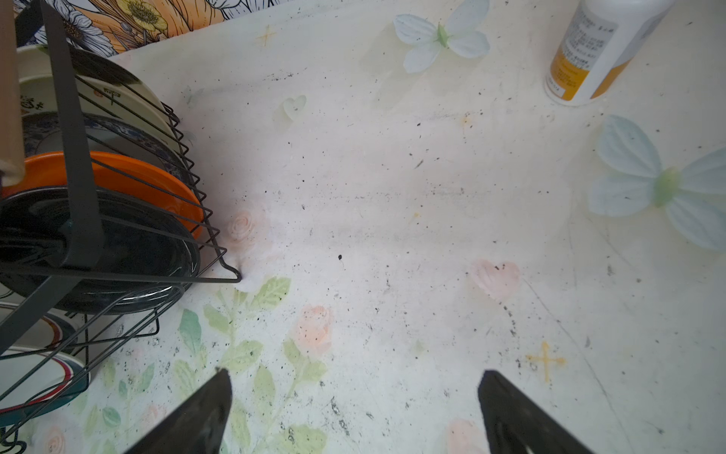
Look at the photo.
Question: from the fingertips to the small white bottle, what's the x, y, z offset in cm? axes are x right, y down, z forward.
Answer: (16.6, -18.0, 7.0)

